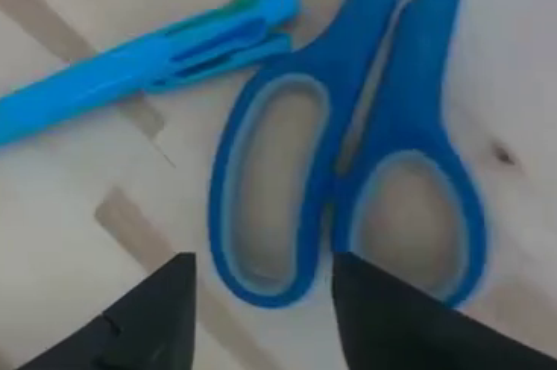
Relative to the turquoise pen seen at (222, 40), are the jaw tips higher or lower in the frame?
lower
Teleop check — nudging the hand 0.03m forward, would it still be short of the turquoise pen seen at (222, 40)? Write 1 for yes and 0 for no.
1
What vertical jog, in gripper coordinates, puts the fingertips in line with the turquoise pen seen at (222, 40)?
up: 0.047m
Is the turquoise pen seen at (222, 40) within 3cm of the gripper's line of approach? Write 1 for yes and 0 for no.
0
